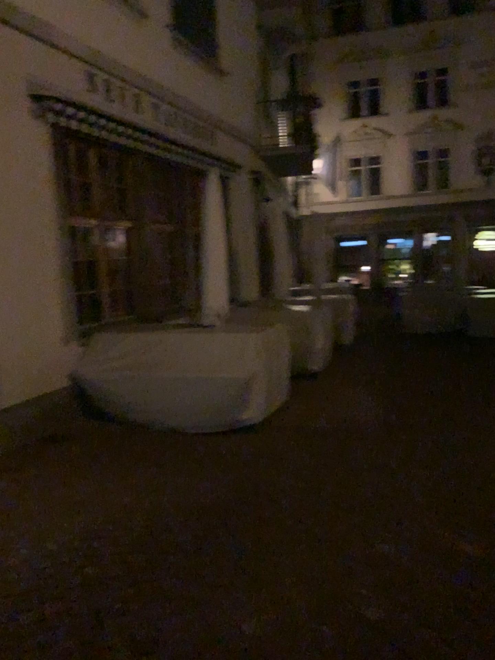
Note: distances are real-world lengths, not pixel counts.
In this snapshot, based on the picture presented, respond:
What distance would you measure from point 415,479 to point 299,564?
58.3 inches

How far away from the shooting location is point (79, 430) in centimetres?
498

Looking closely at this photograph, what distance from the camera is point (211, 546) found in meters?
3.03

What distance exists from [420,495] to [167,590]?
76.0 inches

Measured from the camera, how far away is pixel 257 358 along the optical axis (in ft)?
15.8

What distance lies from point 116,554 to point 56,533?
1.48 feet

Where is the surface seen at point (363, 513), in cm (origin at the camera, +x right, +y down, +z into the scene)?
(74, 120, 348)

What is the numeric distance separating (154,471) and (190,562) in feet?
4.16

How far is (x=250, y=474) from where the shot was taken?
13.3ft

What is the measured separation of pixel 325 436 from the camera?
492cm

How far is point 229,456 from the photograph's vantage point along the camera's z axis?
174 inches

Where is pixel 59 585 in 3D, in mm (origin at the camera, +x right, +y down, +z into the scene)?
(-903, 1267, 2670)

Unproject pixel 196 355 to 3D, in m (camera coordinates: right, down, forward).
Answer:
(-0.45, 0.30, 4.96)

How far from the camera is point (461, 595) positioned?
8.76 feet

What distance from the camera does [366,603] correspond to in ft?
8.48

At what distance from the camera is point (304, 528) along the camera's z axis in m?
3.26
